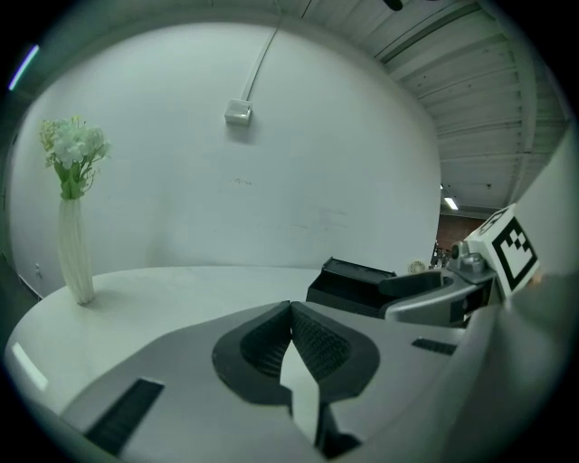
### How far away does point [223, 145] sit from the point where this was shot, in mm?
429 millimetres, roughly.

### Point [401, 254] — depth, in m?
It's about 0.830 metres away.

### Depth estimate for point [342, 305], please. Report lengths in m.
0.264 metres.

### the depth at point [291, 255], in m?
About 0.566 metres from the camera.

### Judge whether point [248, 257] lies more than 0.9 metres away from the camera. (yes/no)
No.

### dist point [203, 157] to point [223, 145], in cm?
Somewhere around 8.7 centimetres.

